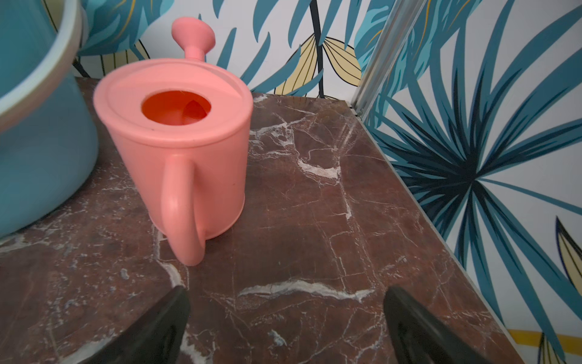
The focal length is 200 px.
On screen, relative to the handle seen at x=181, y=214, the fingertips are lower.
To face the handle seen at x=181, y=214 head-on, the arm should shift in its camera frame up.
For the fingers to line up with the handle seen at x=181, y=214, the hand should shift 5.7 centimeters left.
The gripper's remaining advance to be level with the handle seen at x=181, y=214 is 2.6 centimeters.
